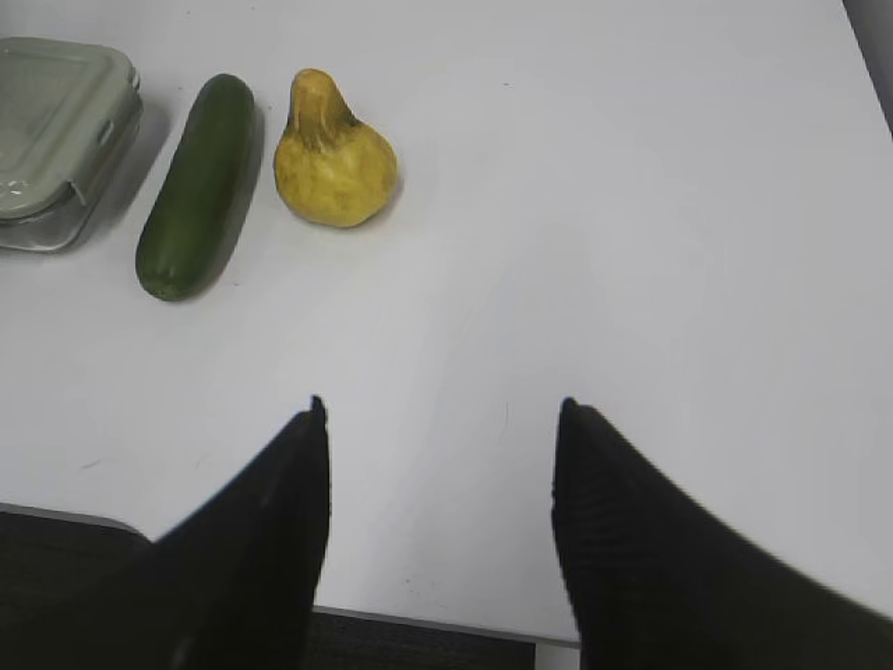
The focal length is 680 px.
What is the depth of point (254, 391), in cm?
36.5
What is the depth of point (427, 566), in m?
0.320
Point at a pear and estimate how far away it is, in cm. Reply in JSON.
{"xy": [332, 158], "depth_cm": 38.6}
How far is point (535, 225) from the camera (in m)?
0.441
